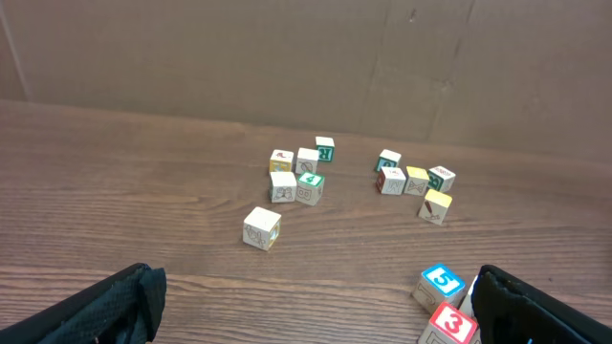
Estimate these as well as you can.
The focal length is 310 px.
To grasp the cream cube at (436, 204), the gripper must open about 3.0 cm.
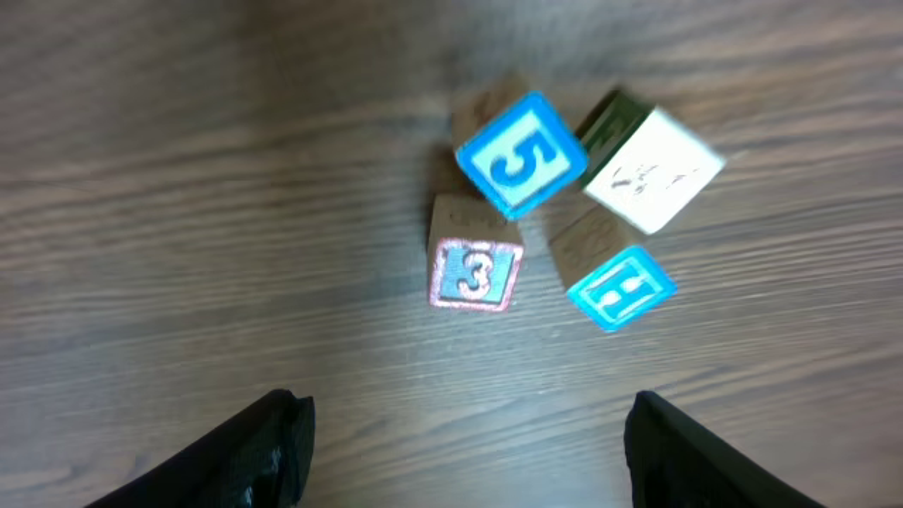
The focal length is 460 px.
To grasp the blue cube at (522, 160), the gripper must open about 3.1 cm.
